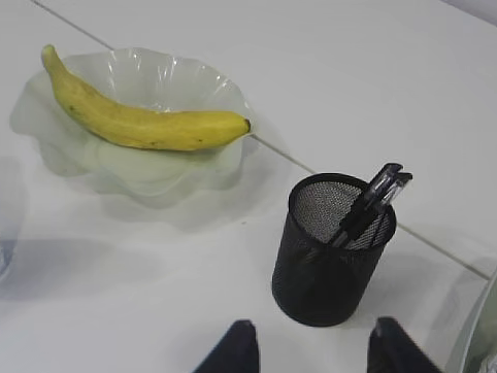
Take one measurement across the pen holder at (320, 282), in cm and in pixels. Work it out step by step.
Physical size ≈ 12.7 cm
Edge pixels: (290, 317), (360, 179)
Size in pixels = √((360 - 290)² + (317 - 179)²) = 155 px
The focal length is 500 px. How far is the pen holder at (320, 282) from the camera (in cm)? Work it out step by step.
Depth = focal length · physical size / size in pixels = 500 · 12.7 / 155 = 41.0 cm
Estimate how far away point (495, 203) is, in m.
0.577
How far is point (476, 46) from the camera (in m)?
0.840
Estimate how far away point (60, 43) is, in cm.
63.7
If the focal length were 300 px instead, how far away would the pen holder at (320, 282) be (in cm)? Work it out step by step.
Depth = focal length · physical size / size in pixels = 300 · 12.7 / 155 = 24.6 cm
